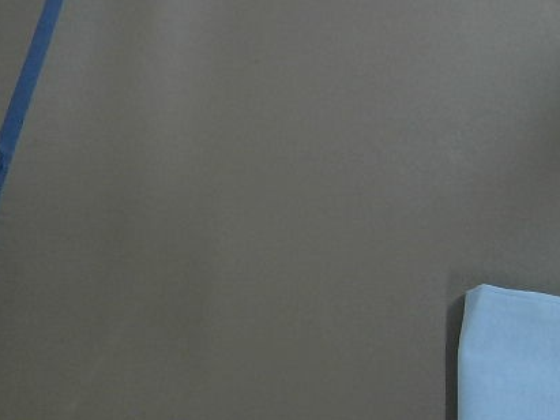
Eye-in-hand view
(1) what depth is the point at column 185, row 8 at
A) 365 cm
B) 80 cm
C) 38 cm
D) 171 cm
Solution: C)
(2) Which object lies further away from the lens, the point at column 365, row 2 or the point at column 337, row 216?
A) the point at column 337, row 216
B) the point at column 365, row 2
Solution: B)
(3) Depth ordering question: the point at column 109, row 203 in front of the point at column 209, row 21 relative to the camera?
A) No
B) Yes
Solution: B)
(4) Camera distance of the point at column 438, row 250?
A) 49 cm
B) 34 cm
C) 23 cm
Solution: B)
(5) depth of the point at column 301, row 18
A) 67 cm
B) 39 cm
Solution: B)
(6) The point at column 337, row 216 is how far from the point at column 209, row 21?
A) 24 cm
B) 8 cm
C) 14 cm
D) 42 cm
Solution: C)
